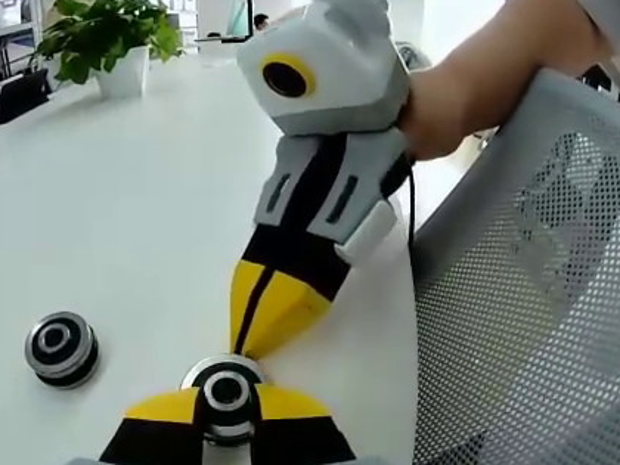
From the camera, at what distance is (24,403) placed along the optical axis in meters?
0.09

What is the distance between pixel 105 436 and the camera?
9.7cm

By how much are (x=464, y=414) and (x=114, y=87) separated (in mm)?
855

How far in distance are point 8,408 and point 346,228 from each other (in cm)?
20.0

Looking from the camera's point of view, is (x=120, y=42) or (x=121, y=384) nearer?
(x=121, y=384)

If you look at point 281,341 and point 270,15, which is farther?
point 270,15

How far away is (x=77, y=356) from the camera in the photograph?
0.11 m

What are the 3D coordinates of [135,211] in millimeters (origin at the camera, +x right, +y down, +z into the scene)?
(-149, -19, 238)

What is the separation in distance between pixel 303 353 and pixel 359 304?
0.05m

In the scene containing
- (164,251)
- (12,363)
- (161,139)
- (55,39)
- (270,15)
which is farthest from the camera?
(270,15)

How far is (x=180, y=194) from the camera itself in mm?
268

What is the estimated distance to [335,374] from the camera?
150 mm

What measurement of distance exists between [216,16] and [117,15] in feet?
15.98

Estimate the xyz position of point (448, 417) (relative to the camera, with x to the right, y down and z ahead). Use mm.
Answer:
(84, 99, 141)

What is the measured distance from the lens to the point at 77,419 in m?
0.10

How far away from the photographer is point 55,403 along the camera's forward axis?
10.0 cm

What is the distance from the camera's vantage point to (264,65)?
0.427ft

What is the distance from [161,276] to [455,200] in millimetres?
225

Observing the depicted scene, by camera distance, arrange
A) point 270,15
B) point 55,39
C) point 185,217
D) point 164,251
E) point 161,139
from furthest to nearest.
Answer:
point 270,15 → point 55,39 → point 161,139 → point 185,217 → point 164,251

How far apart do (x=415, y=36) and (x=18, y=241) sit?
18.675 ft

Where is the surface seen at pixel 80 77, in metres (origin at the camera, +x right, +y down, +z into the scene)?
(-0.517, -0.388, 0.526)

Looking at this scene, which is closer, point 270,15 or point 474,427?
point 474,427

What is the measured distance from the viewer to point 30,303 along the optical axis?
0.14m
